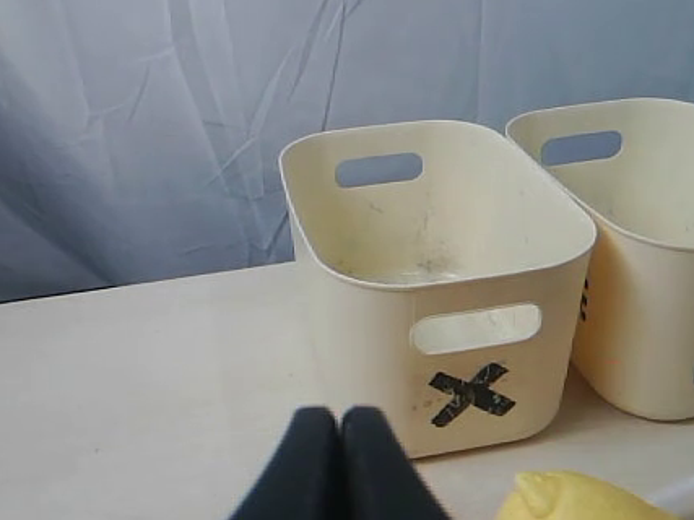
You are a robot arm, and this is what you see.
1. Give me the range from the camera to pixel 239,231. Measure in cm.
90.5
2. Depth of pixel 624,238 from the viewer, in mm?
491
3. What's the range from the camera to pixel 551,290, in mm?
463
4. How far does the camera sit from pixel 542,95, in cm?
87.3
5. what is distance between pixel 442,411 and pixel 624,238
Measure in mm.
153
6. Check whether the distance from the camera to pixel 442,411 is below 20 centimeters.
No.
